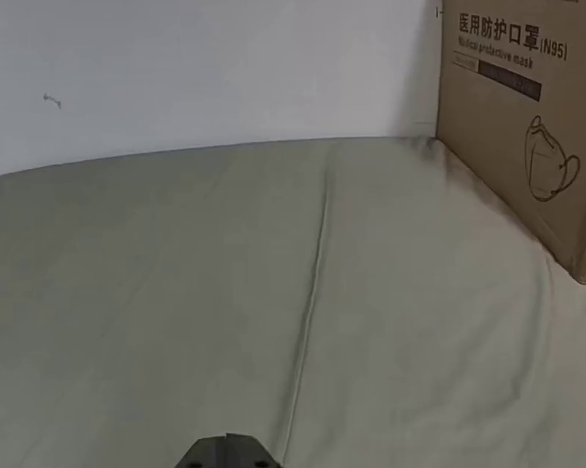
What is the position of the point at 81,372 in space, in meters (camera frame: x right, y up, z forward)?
(-0.213, -0.141, 0.375)

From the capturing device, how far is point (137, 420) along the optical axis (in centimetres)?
33.1

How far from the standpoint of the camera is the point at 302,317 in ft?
1.486

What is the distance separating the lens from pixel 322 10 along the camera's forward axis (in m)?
0.858

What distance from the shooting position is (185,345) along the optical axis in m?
0.413

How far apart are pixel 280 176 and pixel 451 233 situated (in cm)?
33.5

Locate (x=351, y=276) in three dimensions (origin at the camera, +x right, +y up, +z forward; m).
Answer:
(0.073, -0.051, 0.520)

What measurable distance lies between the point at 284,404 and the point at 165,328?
6.46 inches

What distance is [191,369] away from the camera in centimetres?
38.5

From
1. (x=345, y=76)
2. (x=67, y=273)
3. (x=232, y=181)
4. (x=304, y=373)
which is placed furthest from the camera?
(x=345, y=76)

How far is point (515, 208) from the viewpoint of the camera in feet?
2.260

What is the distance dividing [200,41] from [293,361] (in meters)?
0.747

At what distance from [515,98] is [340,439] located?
2.070 feet

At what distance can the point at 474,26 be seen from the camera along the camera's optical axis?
0.749 meters

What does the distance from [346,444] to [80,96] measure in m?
0.927

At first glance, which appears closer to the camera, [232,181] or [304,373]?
[304,373]

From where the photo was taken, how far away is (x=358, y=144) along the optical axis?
950 millimetres

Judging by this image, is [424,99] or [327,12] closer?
[327,12]

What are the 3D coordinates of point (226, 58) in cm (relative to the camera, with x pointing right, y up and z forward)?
(-13.7, 39.6, 88.8)

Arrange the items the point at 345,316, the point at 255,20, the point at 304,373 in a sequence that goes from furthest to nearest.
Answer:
1. the point at 255,20
2. the point at 345,316
3. the point at 304,373

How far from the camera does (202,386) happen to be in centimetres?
36.9

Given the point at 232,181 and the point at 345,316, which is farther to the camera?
the point at 232,181

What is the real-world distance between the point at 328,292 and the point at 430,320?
0.399ft
